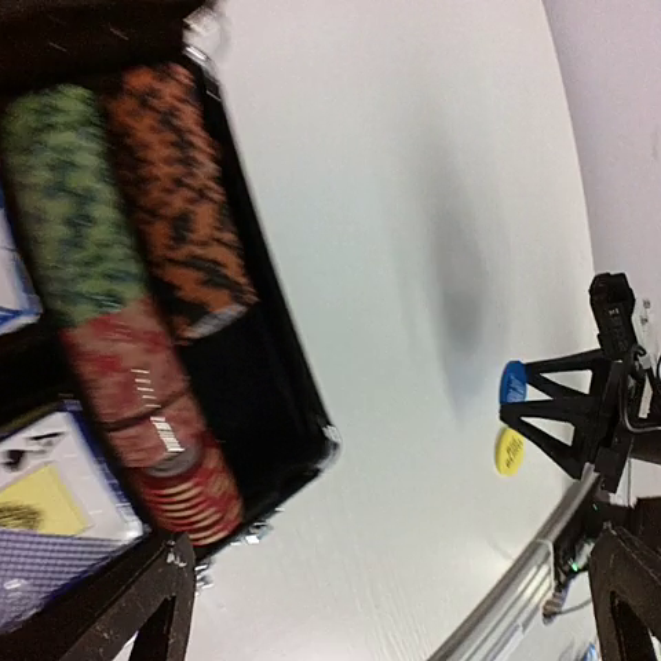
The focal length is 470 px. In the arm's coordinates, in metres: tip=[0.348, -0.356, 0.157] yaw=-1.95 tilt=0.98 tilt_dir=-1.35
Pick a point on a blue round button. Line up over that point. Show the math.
Blue round button: at (512, 384)
Spot straight below the gripper: (179, 469)
Gap right in the image ≈ 0.258 m
Gap up in the image ≈ 0.017 m
Image right, in the arm's axes = (cos(yaw), sin(yaw)) = (cos(-1.95), sin(-1.95)) = (-0.370, -0.929)
Image up, in the arm's axes = (-sin(yaw), cos(yaw)) = (0.929, -0.370)
Move = gap right × image right + gap up × image up = 0.258 × (-0.370, -0.929) + 0.017 × (0.929, -0.370) = (-0.080, -0.246) m
Target = tip + move = (0.348, -0.356) + (-0.080, -0.246) = (0.268, -0.602) m
Length of the move = √((-0.080)² + (-0.246)²) = 0.259 m
Already lined up (within 0.02 m)? 0.259 ≥ 0.02, so no
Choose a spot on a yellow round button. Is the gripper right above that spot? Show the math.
Yellow round button: at (507, 460)
Spot straight below the gripper: (179, 469)
Gap right in the image ≈ 0.329 m
Gap up in the image ≈ -0.063 m
Image right, in the arm's axes = (cos(yaw), sin(yaw)) = (cos(-1.95), sin(-1.95)) = (-0.370, -0.929)
Image up, in the arm's axes = (-sin(yaw), cos(yaw)) = (0.929, -0.370)
Move = gap right × image right + gap up × image up = 0.329 × (-0.370, -0.929) + (-0.063) × (0.929, -0.370) = (-0.180, -0.282) m
Target = tip + move = (0.348, -0.356) + (-0.180, -0.282) = (0.168, -0.638) m
Length of the move = √((-0.180)² + (-0.282)²) = 0.335 m
Lined up (within 0.02 m)? 0.335 ≥ 0.02, so no
